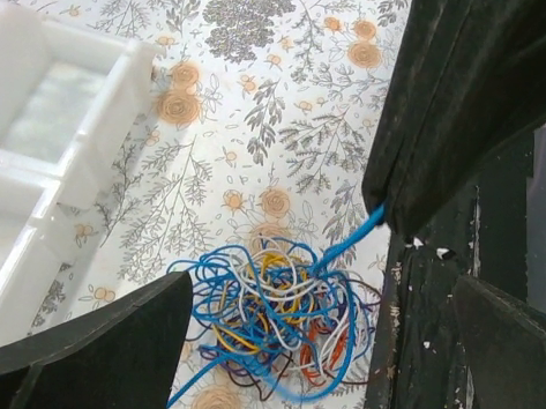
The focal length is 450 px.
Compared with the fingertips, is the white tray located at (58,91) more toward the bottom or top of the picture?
Top.

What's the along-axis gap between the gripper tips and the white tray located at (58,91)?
11.6 inches.

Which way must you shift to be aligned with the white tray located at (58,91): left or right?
Left.

